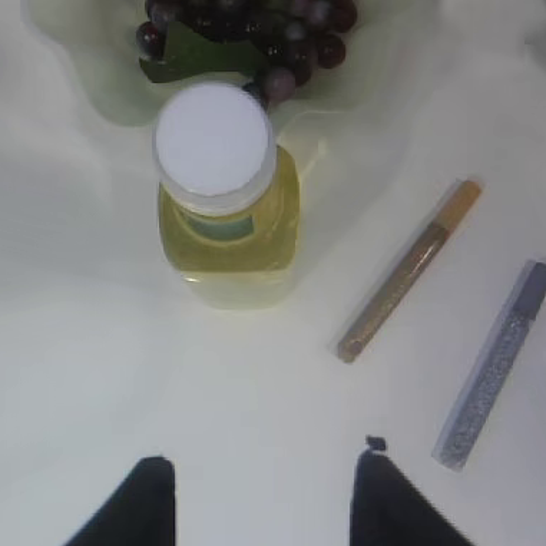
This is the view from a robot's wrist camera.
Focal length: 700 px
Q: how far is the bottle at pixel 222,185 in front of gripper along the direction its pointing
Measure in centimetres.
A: 12.5
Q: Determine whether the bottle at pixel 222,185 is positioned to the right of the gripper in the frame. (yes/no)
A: no
